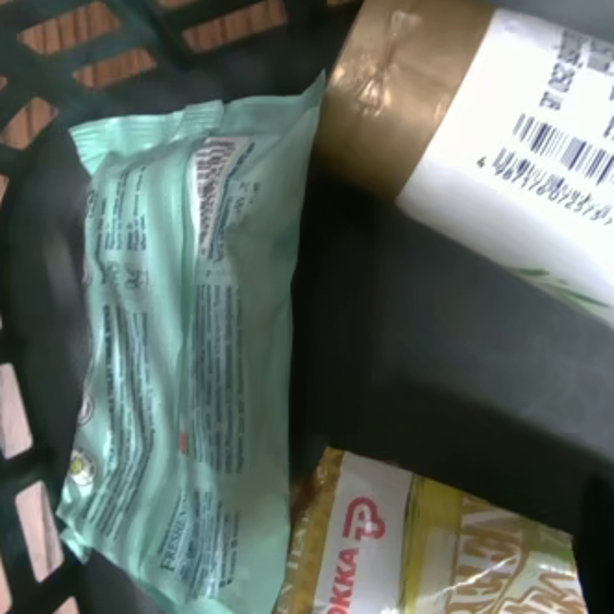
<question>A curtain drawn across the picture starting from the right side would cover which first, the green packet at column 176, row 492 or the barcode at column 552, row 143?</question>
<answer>the barcode</answer>
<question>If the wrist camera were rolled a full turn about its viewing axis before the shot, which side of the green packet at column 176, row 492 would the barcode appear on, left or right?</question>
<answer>right</answer>
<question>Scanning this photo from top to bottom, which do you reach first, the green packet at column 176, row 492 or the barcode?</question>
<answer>the barcode</answer>
